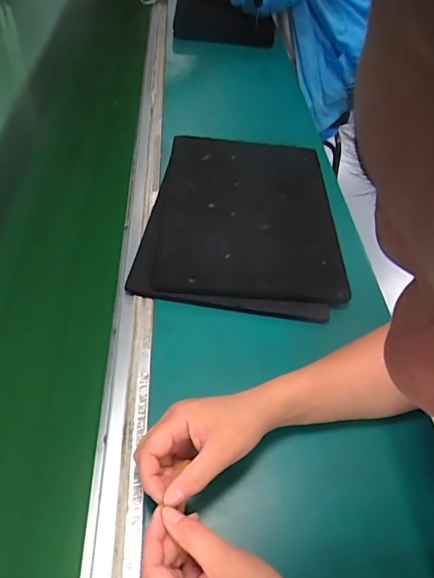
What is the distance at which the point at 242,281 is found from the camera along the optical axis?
54.6 centimetres

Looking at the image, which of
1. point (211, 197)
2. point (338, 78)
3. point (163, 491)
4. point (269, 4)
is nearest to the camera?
point (163, 491)

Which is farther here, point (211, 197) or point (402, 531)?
point (211, 197)

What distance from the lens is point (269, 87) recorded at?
1.210m

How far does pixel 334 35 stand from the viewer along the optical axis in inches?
48.80

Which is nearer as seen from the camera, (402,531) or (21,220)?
(402,531)

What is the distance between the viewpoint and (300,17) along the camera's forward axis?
4.004 feet

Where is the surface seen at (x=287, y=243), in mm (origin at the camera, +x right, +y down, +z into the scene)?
(97, -62, 598)

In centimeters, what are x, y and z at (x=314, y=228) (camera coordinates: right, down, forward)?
(14.0, -8.6, 62.1)

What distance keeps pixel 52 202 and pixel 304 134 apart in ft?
3.008

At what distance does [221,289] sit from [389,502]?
284 millimetres

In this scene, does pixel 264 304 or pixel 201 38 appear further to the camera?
pixel 201 38

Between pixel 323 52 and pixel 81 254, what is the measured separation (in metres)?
1.045

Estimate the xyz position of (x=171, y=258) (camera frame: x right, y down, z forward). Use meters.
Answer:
(-0.058, -0.039, 0.552)

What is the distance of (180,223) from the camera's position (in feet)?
1.970

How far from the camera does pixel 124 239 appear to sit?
0.613m

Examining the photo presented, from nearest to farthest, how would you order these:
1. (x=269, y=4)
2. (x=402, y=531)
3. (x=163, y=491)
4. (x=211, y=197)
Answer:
1. (x=163, y=491)
2. (x=402, y=531)
3. (x=211, y=197)
4. (x=269, y=4)

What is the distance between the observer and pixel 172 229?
1.935ft

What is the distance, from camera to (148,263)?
1.786 ft

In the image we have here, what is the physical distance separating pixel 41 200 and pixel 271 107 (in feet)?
2.640

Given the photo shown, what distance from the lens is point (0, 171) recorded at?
668 millimetres

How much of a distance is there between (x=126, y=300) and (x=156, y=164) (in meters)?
0.302

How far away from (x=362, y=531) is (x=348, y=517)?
1.6 centimetres
